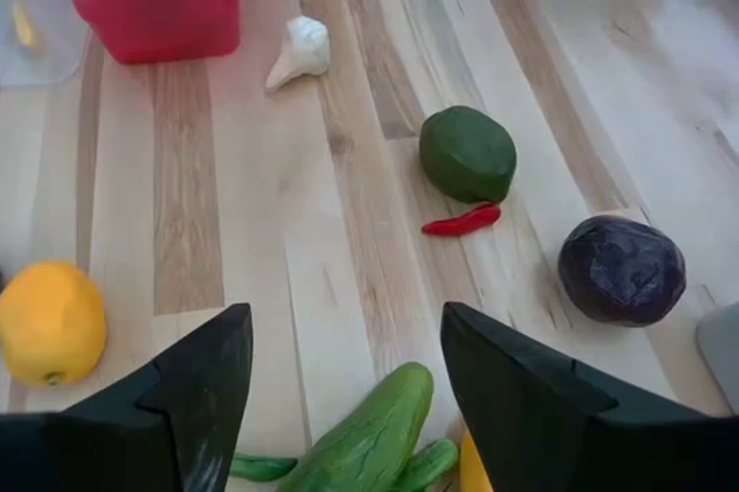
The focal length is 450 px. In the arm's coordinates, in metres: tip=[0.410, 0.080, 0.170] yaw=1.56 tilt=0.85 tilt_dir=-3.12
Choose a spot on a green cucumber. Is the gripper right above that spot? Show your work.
Green cucumber: pixel (368, 431)
Spot straight below the gripper: (337, 417)
Gap right in the picture: about 0.014 m
Gap up in the picture: about -0.011 m
Picture right, in the arm's axes = (cos(yaw), sin(yaw)) = (cos(1.56), sin(1.56)) = (0.011, 1.000)
Picture up, in the arm's axes = (-sin(yaw), cos(yaw)) = (-1.000, 0.011)
Move = gap right * picture right + gap up * picture up = 0.014 * (0.011, 1.000) + (-0.011) * (-1.000, 0.011) = (0.011, 0.014) m
New position = tip + move = (0.410, 0.080) + (0.011, 0.014) = (0.421, 0.094) m
Distance to move = sqrt(0.011^2 + 0.014^2) = 0.018 m
Lined up (within 0.02 m)? 0.018 < 0.02, so yes
